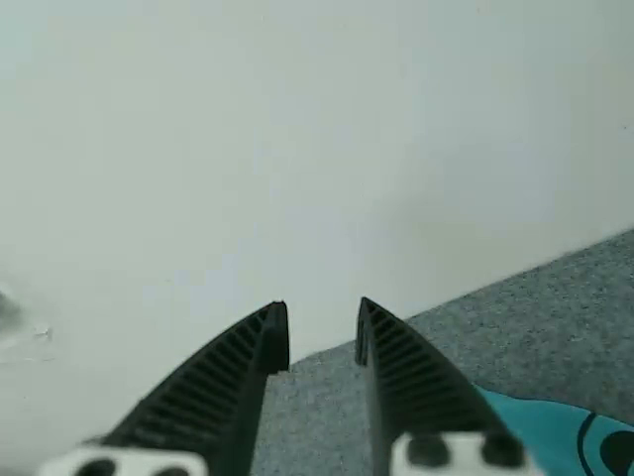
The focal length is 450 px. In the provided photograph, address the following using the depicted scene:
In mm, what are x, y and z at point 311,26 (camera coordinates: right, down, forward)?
(2, -146, 318)

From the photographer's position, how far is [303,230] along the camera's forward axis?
17.24 inches

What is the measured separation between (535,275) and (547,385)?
0.391 ft

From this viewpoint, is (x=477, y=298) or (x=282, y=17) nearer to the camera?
(x=282, y=17)

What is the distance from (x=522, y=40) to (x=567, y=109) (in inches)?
3.73

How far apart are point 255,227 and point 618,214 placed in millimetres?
404

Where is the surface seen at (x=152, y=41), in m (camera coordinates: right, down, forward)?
(-0.105, -0.129, 0.304)

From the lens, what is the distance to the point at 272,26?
0.31 m

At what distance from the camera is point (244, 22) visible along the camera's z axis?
30.8 cm

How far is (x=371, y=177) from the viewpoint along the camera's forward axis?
414mm

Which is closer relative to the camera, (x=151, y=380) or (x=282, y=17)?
(x=282, y=17)

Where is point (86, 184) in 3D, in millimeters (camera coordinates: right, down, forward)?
(-177, -39, 361)

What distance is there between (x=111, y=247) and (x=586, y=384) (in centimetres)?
42.6

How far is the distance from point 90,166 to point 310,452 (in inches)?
12.43

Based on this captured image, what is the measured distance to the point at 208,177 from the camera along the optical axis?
1.245 feet

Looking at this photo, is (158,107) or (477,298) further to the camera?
(477,298)

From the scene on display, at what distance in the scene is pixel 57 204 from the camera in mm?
366

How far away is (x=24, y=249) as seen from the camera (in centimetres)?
38.6

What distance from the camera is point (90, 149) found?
344 mm

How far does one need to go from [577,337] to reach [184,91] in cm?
39.4

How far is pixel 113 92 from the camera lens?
321 mm
